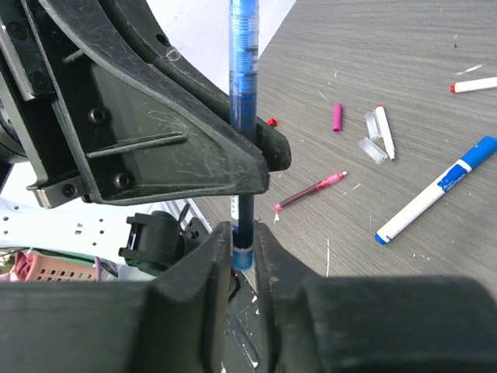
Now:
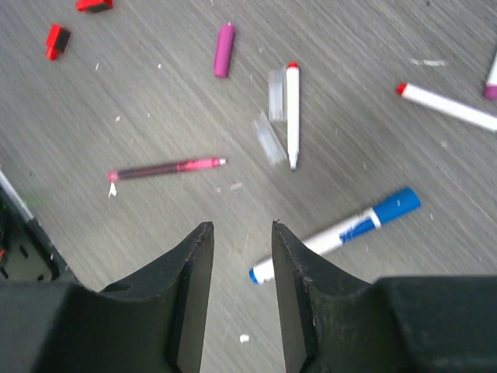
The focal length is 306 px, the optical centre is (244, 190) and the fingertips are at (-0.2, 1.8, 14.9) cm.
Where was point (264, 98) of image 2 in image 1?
[366, 131]
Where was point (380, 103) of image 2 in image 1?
[444, 102]
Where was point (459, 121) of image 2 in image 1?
out of view
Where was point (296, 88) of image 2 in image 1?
[383, 116]
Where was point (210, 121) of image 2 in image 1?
[334, 156]
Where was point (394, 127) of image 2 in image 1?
[459, 111]
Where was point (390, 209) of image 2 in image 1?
[473, 153]
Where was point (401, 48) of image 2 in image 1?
[447, 71]
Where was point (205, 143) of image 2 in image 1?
[333, 169]
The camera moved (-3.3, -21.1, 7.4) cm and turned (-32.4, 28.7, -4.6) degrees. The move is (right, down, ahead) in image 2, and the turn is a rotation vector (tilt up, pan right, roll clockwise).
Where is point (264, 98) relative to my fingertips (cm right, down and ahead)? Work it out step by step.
Match in image 1: (366, 131)
Lens distortion: small
Corrected for the turn = (366, 131) rotated by (32.4, -28.7, 4.6) degrees = (228, -78)
Shift in y = -78 - 98 = -176 px
Pixels from centre = -78 - 190 = -268 px
Depth = (focal length * move down - pixels from centre * move ahead) / shift = (306 * (-21.1) - (-268) * 7.4) / (-176) = (-6456.6 - (-1983.2)) / (-176) = -4473.4 / (-176) = 25.4 cm
Right of the camera = (x - centre x) * depth / focal length = (264 - 244) * 25.4 / 306 = 1.7 cm
Down from the camera = (y - centre y) * depth / focal length = (98 - 190) * 25.4 / 306 = -7.6 cm
From the fingertips = (right, down, depth) - fingertips = (1.7, -7.6, 25.4) - (-0.2, 1.8, 14.9) = (1.9, -9.4, 10.5) cm
Is that point where the fingertips would close? no
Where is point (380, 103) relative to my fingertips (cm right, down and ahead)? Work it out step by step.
Match in image 1: (444, 102)
Lens distortion: small
Corrected for the turn = (444, 102) rotated by (32.4, -28.7, 4.6) degrees = (312, -88)
Shift in y = -88 - 103 = -191 px
Pixels from centre = -88 - 190 = -278 px
Depth = (focal length * move down - pixels from centre * move ahead) / shift = (306 * (-21.1) - (-278) * 7.4) / (-191) = (-6456.6 - (-2057.2)) / (-191) = -4399.4 / (-191) = 23.0 cm
Right of the camera ~ 10.4 cm
Down from the camera ~ -6.5 cm
From the fingertips = (right, down, depth) - fingertips = (10.4, -6.5, 23.0) - (-0.2, 1.8, 14.9) = (10.6, -8.3, 8.1) cm
Is that point where the fingertips would close? no
